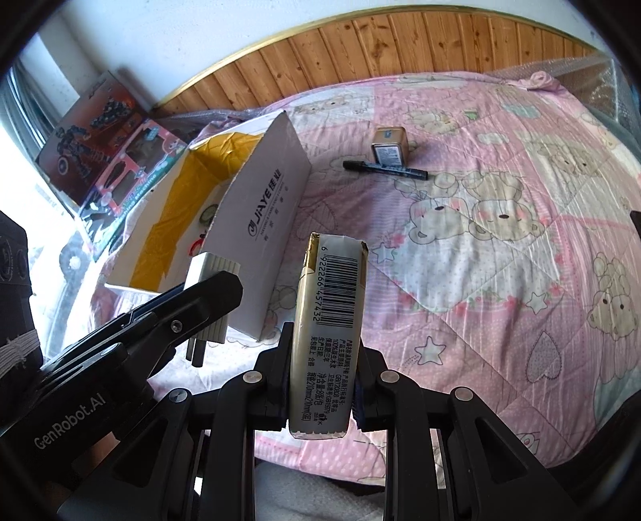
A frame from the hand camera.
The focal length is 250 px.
Given the point at [419, 190] and the gold tissue pack at [331, 316], return the one farther from the camera. -> point at [419, 190]
What's the distance from my viewpoint to the point at [295, 357]? In centimeters, please. No need to be exact. Leave out the unit. -> 8
closest to cam between the point at [357, 155] and the point at [442, 408]? -> point at [442, 408]
Can you estimate how far the gold tissue pack at [331, 316] is from the point at [442, 408]? In centimeters, please. No need to be exact. Leave out the unit. -> 5
